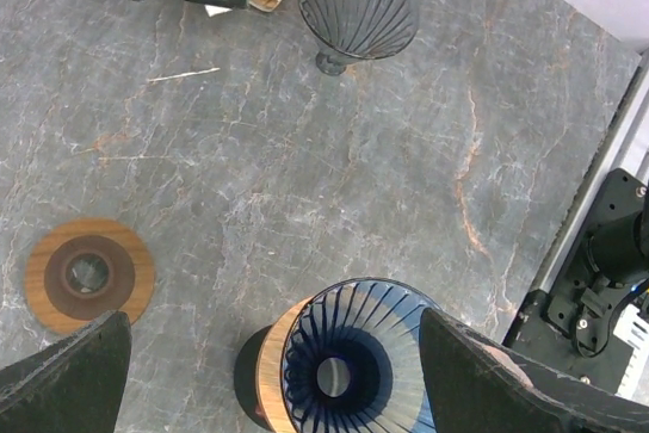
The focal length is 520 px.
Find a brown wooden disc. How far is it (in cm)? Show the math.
Pixel: (93, 242)
Endpoints: (25, 285), (151, 261)
Apparent size = √((151 − 25)² + (285 − 261)²) = 128 px
Physical size ≈ 9.8 cm
Distance from the camera = focal length × physical size / apparent size = 520 × 9.8 / 128 = 39.8 cm
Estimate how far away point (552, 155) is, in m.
0.545
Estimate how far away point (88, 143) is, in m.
0.451
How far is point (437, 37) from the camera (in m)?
0.554
